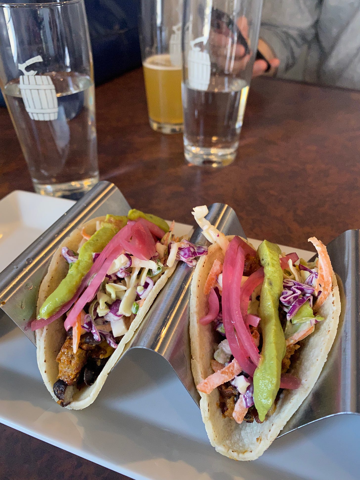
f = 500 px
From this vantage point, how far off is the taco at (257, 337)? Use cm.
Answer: 26.6 cm
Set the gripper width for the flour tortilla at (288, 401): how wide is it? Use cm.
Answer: 6.7 cm
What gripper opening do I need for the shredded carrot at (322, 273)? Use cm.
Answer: 0.8 cm
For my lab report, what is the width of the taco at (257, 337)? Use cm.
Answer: 7.7 cm
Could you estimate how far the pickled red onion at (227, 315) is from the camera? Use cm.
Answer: 27.0 cm
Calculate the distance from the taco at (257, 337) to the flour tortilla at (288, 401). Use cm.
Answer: 3.6 cm
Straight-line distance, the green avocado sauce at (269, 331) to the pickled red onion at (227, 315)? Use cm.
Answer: 2.4 cm
